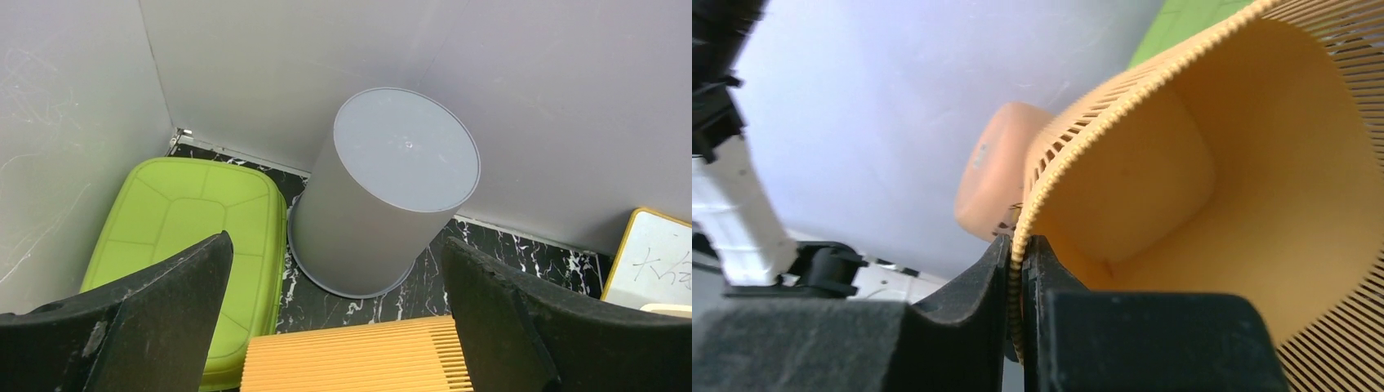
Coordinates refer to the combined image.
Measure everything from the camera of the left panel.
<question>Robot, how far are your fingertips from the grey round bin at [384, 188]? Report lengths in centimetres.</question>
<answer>My estimate: 25.1 centimetres.</answer>
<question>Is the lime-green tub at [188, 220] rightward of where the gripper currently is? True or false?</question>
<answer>False</answer>
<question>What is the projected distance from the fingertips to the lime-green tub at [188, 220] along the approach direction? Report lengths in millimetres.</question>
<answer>229 millimetres from the fingertips.</answer>
